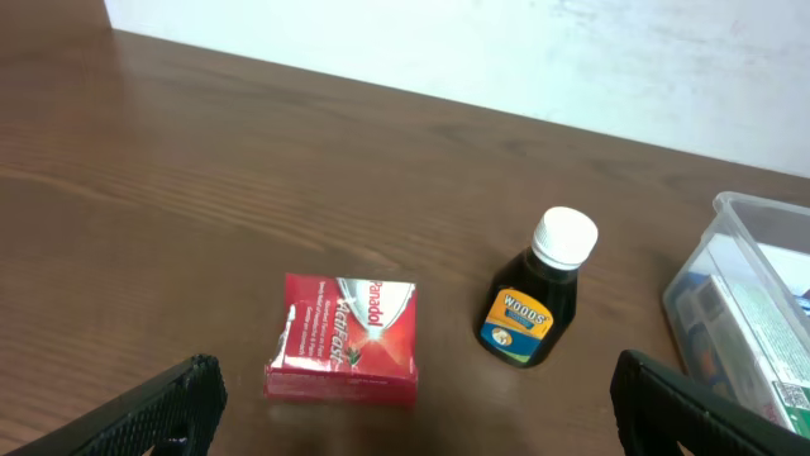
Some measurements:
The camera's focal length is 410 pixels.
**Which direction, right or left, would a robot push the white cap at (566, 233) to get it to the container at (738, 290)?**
right

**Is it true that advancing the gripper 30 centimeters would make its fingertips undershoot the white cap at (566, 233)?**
No.

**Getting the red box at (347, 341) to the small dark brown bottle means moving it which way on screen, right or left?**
right

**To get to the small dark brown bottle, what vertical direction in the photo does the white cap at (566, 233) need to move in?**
down

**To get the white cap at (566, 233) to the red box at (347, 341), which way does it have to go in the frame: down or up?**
down

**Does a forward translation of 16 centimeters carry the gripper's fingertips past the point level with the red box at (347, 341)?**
Yes.

